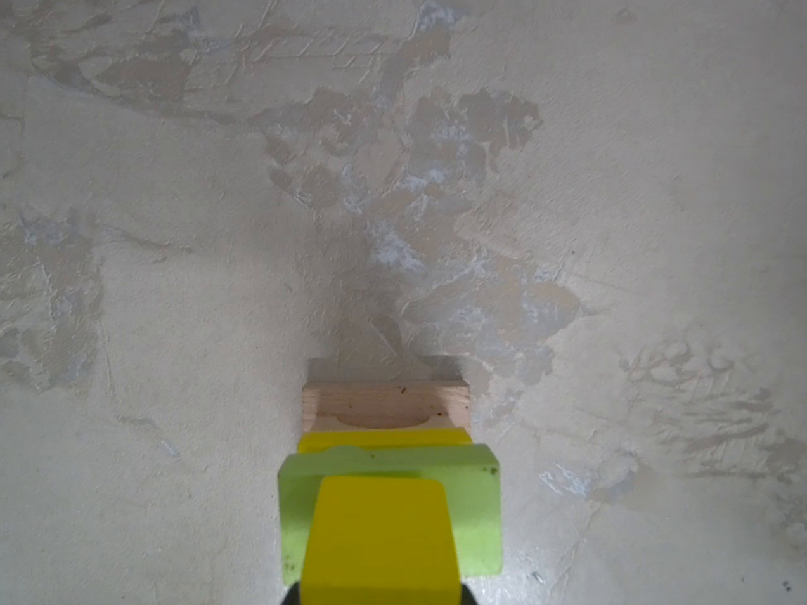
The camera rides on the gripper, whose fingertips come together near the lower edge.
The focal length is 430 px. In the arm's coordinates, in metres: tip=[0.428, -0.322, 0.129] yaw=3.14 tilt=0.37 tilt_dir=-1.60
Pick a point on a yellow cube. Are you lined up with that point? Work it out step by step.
Yellow cube: at (379, 590)
Where the gripper would land: (376, 571)
Offset right in the picture: about 0.000 m
Offset up in the picture: about 0.007 m (measured parallel to the ground, though from here the point appears below the landing spot)
Picture right, in the arm's axes = (cos(yaw), sin(yaw)) = (cos(3.14), sin(3.14)) = (-1.000, 0.002)
Picture up, in the arm's axes = (-sin(yaw), cos(yaw)) = (-0.002, -1.000)
Move = offset right * picture right + offset up * picture up = 0.000 * (-1.000, 0.002) + 0.007 * (-0.002, -1.000) = (0.000, -0.007) m
New position = tip + move = (0.428, -0.322) + (0.000, -0.007) = (0.428, -0.329) m
Distance to move = sqrt(0.000^2 + (-0.007)^2) = 0.007 m
Lined up (within 0.02 m)? 0.007 < 0.02, so yes
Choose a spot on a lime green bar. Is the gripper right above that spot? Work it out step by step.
Lime green bar: at (477, 505)
Where the gripper would land: (376, 571)
Offset right in the picture: about 0.027 m
Offset up in the picture: about 0.003 m
Picture right, in the arm's axes = (cos(yaw), sin(yaw)) = (cos(3.14), sin(3.14)) = (-1.000, 0.002)
Picture up, in the arm's axes = (-sin(yaw), cos(yaw)) = (-0.002, -1.000)
Move = offset right * picture right + offset up * picture up = 0.027 * (-1.000, 0.002) + 0.003 * (-0.002, -1.000) = (-0.027, -0.003) m
New position = tip + move = (0.428, -0.322) + (-0.027, -0.003) = (0.401, -0.325) m
Distance to move = sqrt((-0.027)^2 + (-0.003)^2) = 0.027 m
Lined up (within 0.02 m)? 0.027 >= 0.02, so no
